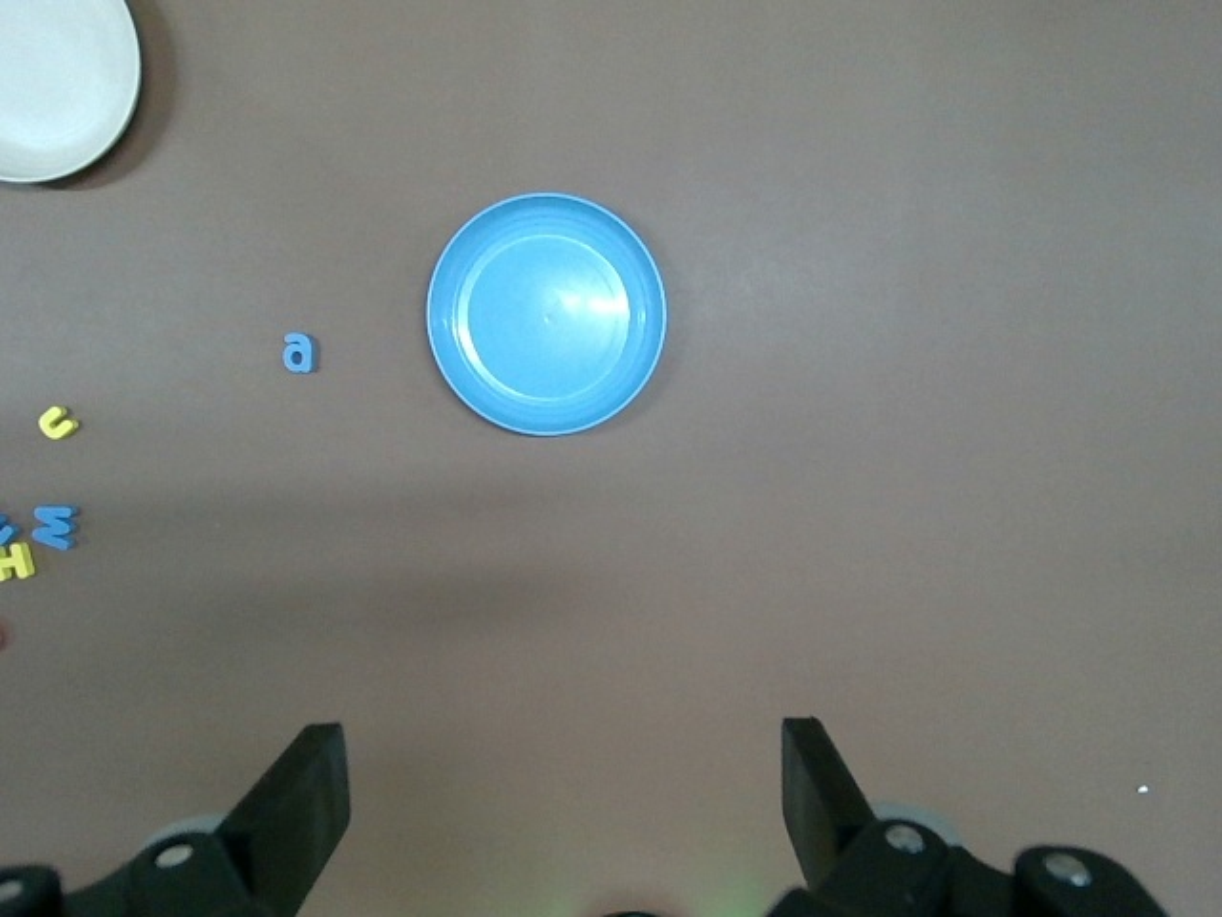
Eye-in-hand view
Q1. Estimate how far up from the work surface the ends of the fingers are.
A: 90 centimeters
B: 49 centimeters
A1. B

